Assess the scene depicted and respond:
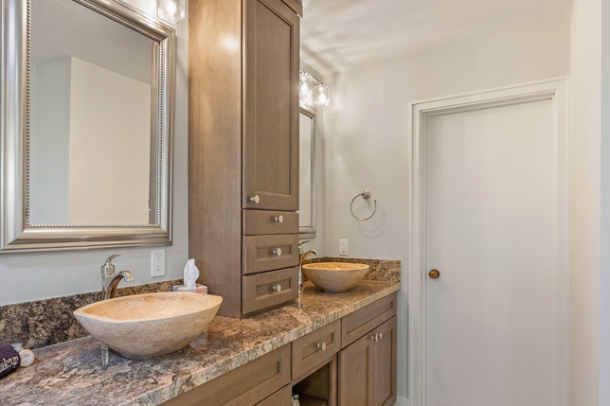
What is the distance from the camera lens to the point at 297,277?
6.98 ft

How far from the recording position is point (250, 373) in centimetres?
137

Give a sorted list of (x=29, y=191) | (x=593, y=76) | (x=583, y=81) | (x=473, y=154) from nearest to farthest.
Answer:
(x=29, y=191), (x=593, y=76), (x=583, y=81), (x=473, y=154)

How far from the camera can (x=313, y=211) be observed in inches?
115

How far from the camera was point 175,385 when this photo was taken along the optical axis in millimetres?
1037

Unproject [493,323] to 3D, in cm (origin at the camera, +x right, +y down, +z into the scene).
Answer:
(117, 76, 269)

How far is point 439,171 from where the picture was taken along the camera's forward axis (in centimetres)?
288

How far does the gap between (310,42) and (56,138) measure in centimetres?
175

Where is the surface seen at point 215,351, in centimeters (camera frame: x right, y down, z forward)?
(-28, 46, 128)

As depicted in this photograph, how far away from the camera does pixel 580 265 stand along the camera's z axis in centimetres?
197

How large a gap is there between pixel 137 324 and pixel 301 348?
80 centimetres

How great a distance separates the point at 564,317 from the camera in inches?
95.0

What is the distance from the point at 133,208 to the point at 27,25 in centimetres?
72

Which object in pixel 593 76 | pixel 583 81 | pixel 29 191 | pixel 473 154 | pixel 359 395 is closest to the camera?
pixel 29 191

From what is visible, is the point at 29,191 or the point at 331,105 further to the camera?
the point at 331,105

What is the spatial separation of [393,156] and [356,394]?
1522 mm

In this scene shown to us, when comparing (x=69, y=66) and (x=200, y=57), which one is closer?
(x=69, y=66)

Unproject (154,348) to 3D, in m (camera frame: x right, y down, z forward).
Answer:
(-0.42, 0.41, 1.13)

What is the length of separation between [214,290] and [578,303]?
5.52 feet

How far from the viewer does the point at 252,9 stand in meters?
1.79

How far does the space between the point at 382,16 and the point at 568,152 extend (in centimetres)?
128

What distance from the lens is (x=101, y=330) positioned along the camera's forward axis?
1.07 meters

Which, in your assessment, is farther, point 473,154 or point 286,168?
point 473,154
